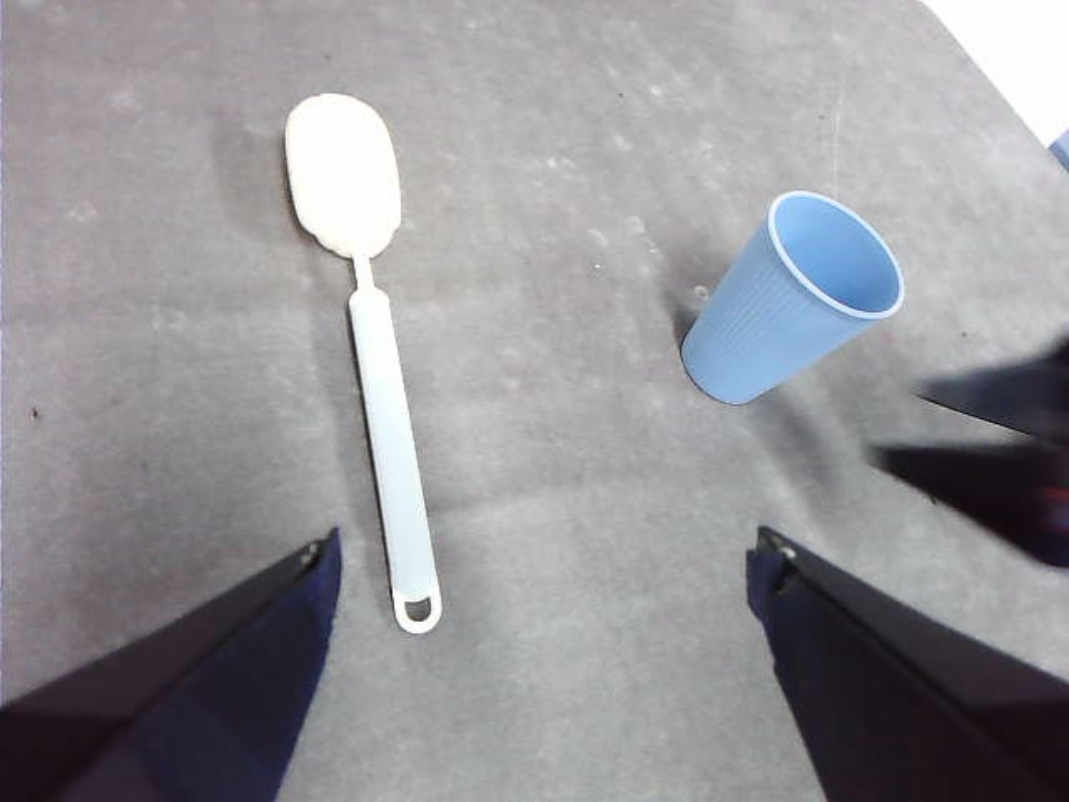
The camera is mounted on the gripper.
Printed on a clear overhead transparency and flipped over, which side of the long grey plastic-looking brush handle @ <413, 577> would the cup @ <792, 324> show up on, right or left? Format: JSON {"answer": "left"}
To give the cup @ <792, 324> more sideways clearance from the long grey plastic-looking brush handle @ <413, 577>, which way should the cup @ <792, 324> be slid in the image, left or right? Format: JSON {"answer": "right"}
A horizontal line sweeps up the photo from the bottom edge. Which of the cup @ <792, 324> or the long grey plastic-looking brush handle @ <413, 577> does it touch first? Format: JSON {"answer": "the long grey plastic-looking brush handle"}
